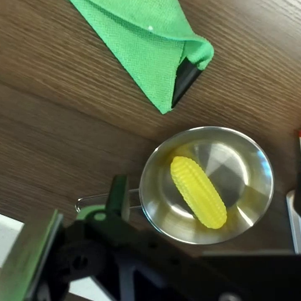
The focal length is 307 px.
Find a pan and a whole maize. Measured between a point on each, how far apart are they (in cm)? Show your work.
Pan: at (235, 184), depth: about 33.7 cm
Whole maize: at (198, 192), depth: about 31.6 cm
Difference across the image: about 4.3 cm
Depth difference = 33.7 - 31.6 = 2.1 cm
Total distance = sqrt(difference across the image^2 + depth difference^2) = sqrt(4.3^2 + 2.1^2) = 4.8 cm
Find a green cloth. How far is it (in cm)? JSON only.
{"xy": [144, 48], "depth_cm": 28.4}
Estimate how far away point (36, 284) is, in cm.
8.0
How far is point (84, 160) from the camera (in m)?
0.329
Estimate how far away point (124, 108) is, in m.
0.308
